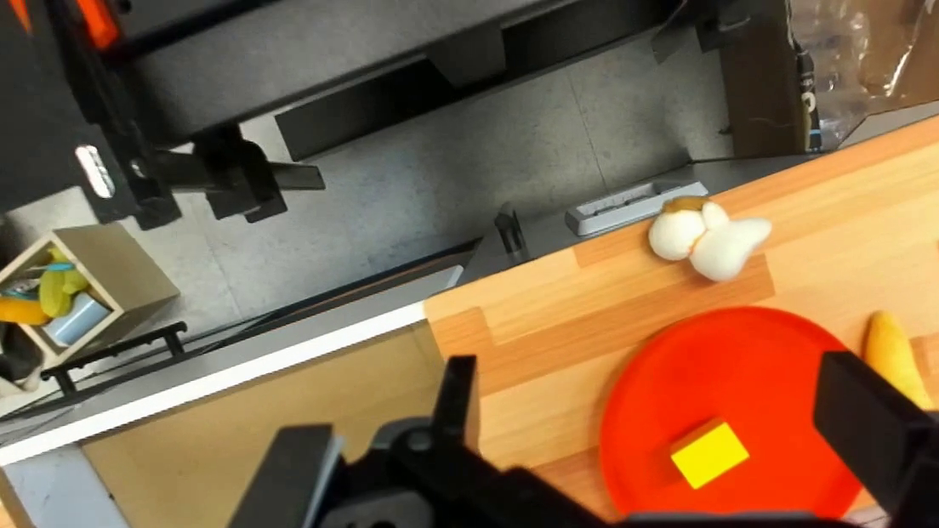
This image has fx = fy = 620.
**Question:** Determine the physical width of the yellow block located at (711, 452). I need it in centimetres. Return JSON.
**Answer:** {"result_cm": 3.0}

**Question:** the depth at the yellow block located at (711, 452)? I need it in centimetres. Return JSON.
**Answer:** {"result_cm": 42.1}

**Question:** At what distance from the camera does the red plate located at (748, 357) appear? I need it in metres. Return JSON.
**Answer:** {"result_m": 0.432}

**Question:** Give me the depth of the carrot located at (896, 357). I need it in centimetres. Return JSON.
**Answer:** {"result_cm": 41.8}

